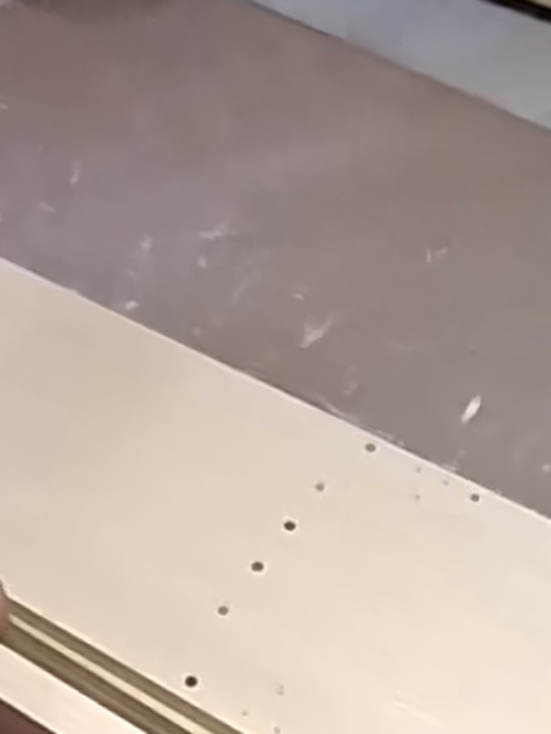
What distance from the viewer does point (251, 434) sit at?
25.47 inches

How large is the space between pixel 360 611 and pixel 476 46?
72.2cm

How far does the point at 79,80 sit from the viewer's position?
3.298 ft

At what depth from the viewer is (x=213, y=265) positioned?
0.831 m

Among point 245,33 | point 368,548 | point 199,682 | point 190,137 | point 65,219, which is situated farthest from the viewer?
point 245,33

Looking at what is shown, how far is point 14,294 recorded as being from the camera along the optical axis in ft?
2.366

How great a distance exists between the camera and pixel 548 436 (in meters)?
0.695

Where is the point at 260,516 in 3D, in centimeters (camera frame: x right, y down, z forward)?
(-0.8, 8.0, 60.0)

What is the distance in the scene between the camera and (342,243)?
32.23 inches

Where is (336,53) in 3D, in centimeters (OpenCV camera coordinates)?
(5.4, -27.7, 105.1)

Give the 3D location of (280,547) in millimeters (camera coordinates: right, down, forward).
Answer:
(3, 94, 583)

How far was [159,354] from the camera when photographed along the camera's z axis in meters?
0.688

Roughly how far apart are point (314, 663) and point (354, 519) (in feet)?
0.311

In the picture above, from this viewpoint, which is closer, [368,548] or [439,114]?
[368,548]

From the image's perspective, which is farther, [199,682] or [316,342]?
[316,342]

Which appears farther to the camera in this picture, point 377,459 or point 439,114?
point 439,114

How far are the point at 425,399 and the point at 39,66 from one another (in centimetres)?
50.2

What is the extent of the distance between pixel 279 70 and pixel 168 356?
41.6 cm

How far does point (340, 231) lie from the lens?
829mm

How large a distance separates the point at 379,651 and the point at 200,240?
399 mm

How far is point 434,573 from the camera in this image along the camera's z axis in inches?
22.55

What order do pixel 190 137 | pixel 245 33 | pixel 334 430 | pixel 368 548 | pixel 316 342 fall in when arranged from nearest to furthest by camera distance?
pixel 368 548, pixel 334 430, pixel 316 342, pixel 190 137, pixel 245 33

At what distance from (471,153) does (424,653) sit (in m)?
0.465
